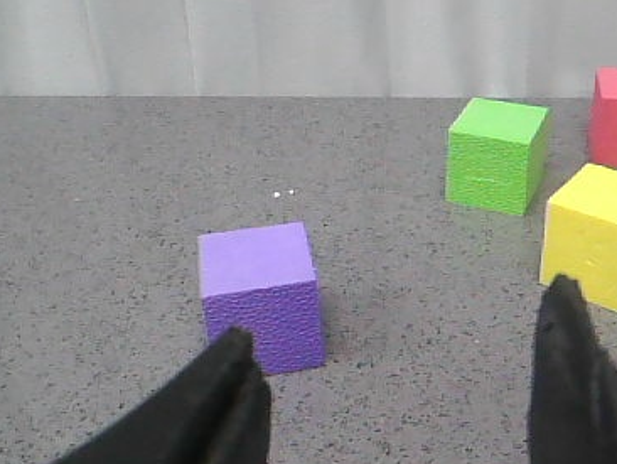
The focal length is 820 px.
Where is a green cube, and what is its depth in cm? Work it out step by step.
Location: (498, 149)
Opposite edges: (487, 208), (504, 101)
Size in the image = √((504 − 487)² + (208 − 101)²) = 108 px
Physical size ≈ 8.1 cm
Depth = focal length × physical size ÷ size in the image = 820 × 8.1 ÷ 108 = 61.5 cm
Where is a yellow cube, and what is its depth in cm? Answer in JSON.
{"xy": [609, 220], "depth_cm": 48.1}
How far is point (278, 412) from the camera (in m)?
0.44
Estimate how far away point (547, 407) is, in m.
0.12
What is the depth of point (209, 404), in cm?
9.2
